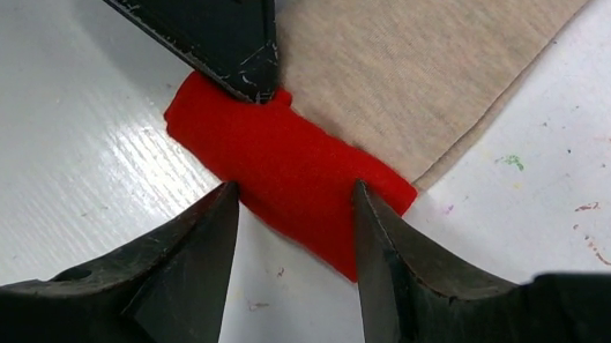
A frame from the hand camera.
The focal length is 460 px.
Operator: If this photo were rotated a quarter turn clockwise, which part would the beige fabric at [409, 42] end up in, bottom or top?
Robot: bottom
Operator: Someone directly behind the camera, looking where it looks, wants to face the beige fabric at [409, 42]. Should they turn right or left?
Robot: right
